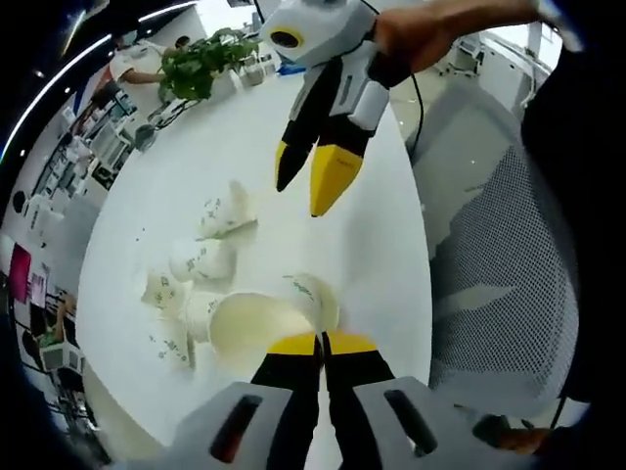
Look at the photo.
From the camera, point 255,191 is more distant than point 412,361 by 0.150 m.
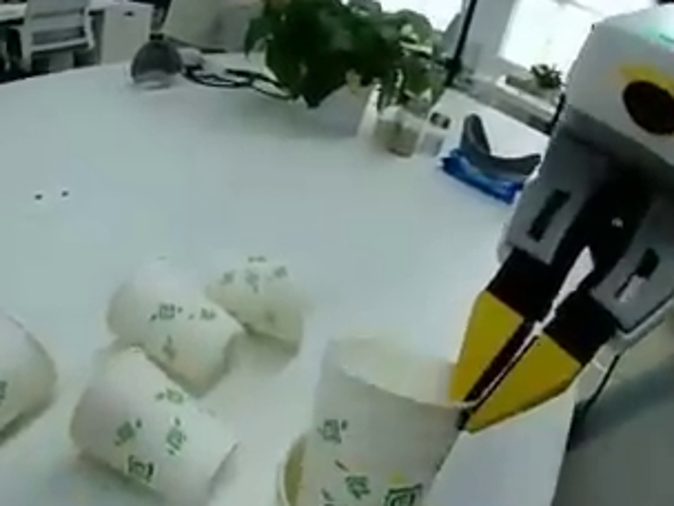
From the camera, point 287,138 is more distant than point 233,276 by 0.448 m.
